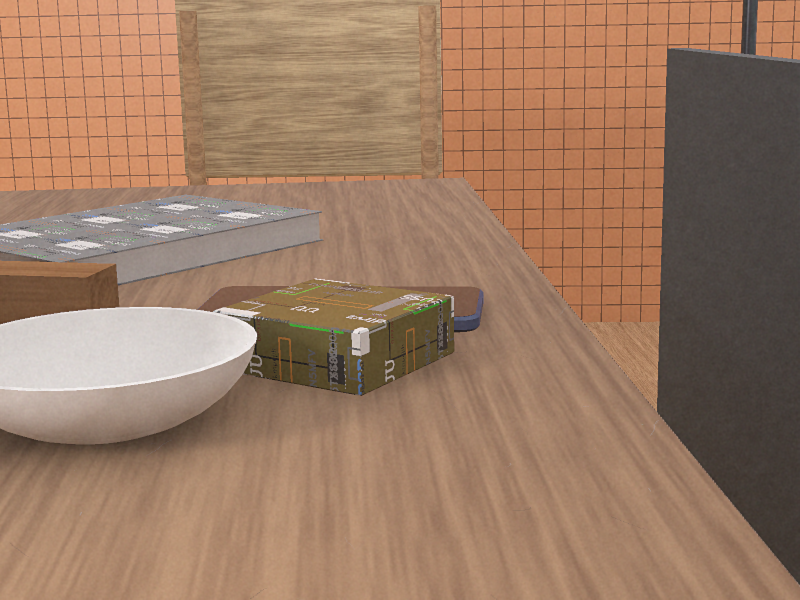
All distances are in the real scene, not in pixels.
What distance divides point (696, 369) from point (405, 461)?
73.1 centimetres

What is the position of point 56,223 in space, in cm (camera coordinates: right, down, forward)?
(-23.8, -5.3, 85.2)

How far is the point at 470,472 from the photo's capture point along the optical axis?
0.438 metres

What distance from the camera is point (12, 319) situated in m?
0.633

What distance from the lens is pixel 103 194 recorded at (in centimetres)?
113.6

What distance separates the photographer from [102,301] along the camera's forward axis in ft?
2.090

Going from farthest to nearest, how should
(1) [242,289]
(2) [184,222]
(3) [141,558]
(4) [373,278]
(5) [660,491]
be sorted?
1. (2) [184,222]
2. (4) [373,278]
3. (1) [242,289]
4. (5) [660,491]
5. (3) [141,558]

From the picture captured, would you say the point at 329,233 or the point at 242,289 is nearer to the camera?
the point at 242,289

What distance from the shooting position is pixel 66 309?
625 millimetres

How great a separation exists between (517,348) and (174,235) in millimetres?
293

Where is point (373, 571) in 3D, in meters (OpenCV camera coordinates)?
(-0.008, 0.080, 0.362)

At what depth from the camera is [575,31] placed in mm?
3084

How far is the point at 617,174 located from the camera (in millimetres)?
3161

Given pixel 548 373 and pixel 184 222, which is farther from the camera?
pixel 184 222

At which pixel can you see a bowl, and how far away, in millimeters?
(115, 361), 543 millimeters

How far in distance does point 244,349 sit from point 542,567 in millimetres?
168

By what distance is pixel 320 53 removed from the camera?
1.960 metres

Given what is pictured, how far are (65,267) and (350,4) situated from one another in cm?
137.4
